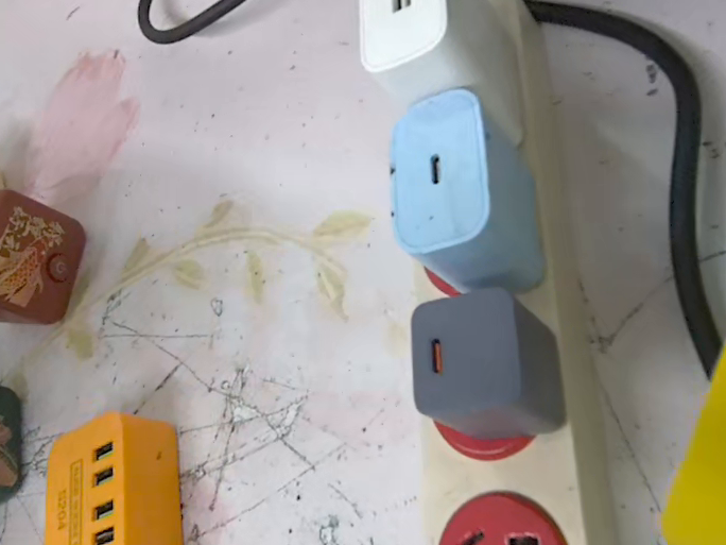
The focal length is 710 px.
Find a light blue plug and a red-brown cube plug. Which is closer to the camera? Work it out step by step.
Light blue plug: pixel (463, 184), depth ≈ 18.3 cm
Red-brown cube plug: pixel (10, 245), depth ≈ 36.8 cm
Comparison: 18.3 < 36.8
Answer: light blue plug
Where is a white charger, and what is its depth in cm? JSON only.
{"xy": [434, 38], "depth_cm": 18.3}
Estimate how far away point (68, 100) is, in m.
0.475
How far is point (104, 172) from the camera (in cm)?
42.0
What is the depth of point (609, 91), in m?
0.248
